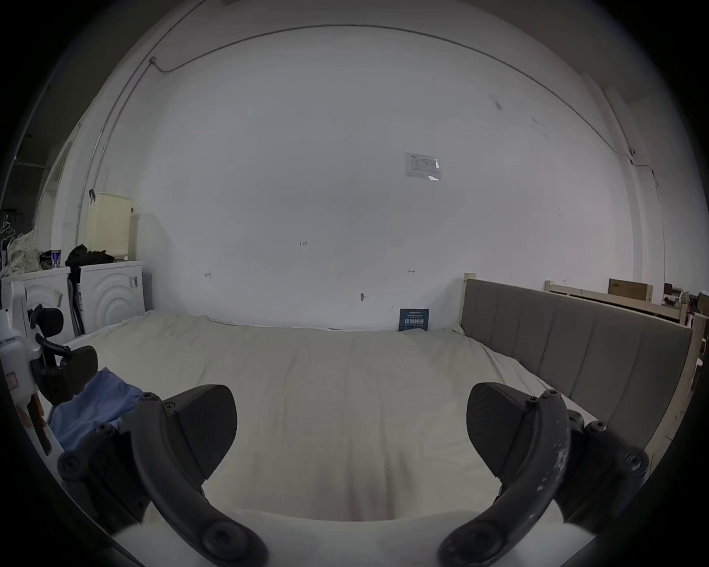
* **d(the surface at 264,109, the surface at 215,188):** 64.1 centimetres
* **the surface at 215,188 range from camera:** 107.7 centimetres
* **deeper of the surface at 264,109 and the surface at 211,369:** the surface at 264,109
